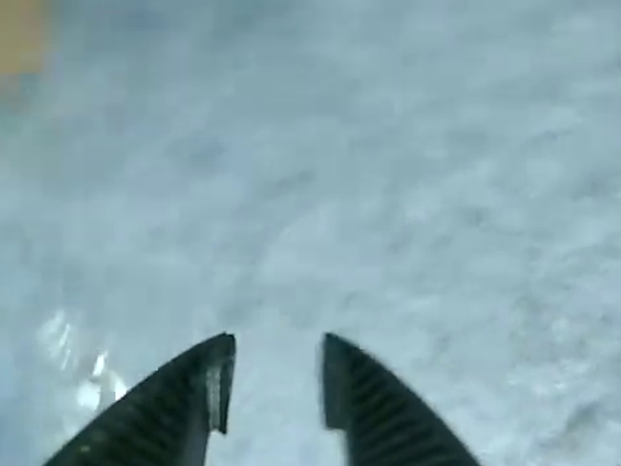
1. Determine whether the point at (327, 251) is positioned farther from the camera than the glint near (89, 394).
nope
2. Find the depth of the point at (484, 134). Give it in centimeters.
16.7
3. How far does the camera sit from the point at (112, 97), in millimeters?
168
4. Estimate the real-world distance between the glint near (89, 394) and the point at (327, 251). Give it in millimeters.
111
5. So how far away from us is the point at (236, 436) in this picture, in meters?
0.229
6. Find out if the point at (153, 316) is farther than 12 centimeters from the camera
yep
